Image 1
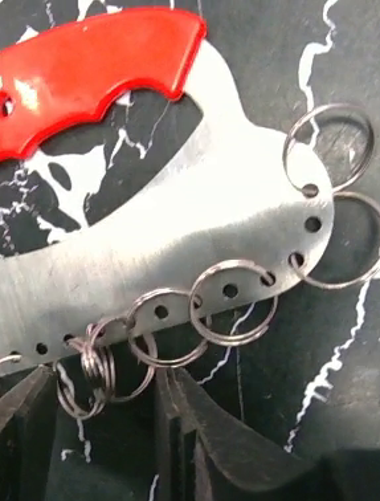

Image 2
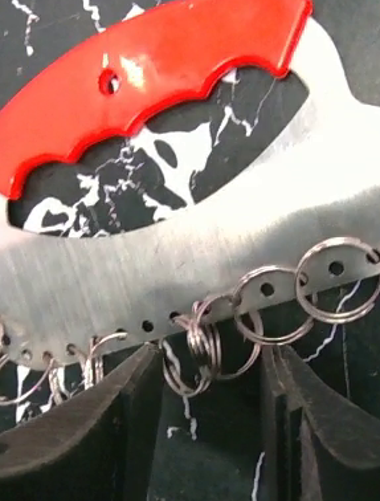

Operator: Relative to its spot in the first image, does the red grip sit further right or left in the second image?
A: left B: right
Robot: B
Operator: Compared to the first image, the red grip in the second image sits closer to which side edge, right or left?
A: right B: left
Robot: A
